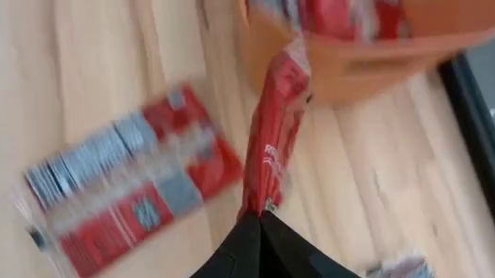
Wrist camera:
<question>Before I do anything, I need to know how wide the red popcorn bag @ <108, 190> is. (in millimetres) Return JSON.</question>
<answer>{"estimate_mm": 106}</answer>
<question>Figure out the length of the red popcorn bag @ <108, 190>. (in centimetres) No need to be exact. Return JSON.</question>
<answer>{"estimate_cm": 18}</answer>
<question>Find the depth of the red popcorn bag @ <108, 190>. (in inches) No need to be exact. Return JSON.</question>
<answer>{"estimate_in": 11}</answer>
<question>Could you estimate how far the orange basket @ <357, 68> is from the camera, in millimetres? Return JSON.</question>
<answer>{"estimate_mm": 217}</answer>
